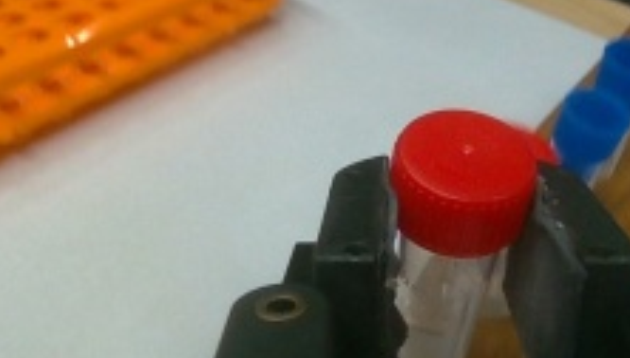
Operator: What distance is the red-capped tube @ [458, 223] from the camera at in cm? Round it.
Robot: 9 centimeters
Operator: For this image, determine the depth of the spot at pixel [557, 18]. Answer in cm. Round it.
Robot: 45 centimeters
Operator: Using depth, how far is the spot at pixel [557, 18] from the red-capped tube @ [458, 223] in cm? Round it.
Robot: 42 centimeters
